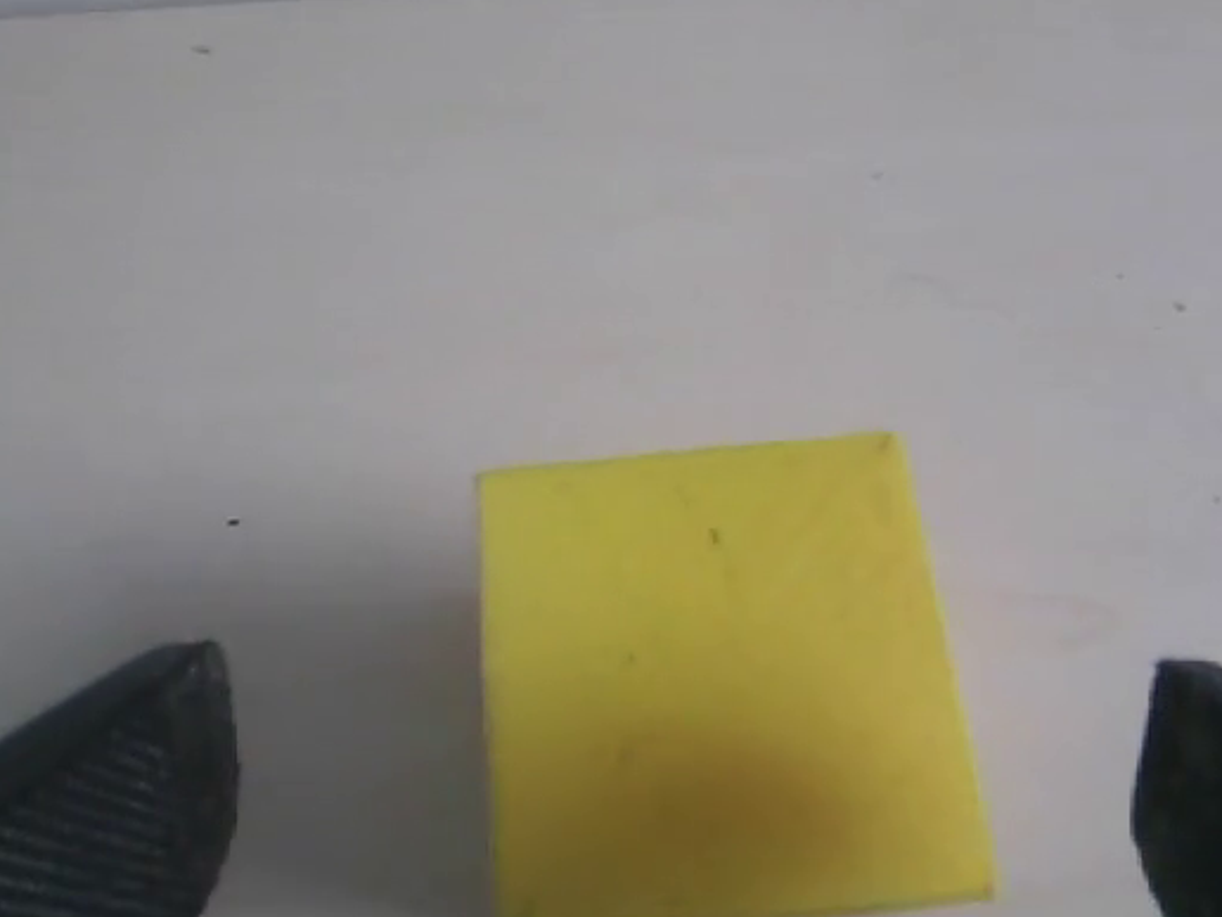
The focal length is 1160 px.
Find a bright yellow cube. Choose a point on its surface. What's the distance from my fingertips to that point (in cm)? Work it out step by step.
Where the fingertips would meet: at (705, 736), depth ≈ 12.0 cm
Bright yellow cube: at (728, 728), depth ≈ 14.5 cm
Ahead = object depth - fingertip depth = 14.5 - 12.0 = 2.5 cm
Right of the fingertips ≈ 0.3 cm
Down from the fingertips ≈ 0.6 cm
Total distance = √(ahead² + right² + down²) = √(2.5² + 0.3² + 0.6²) = 2.6 cm
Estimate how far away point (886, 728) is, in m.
0.14
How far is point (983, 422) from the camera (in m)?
0.23
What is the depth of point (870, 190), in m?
0.25
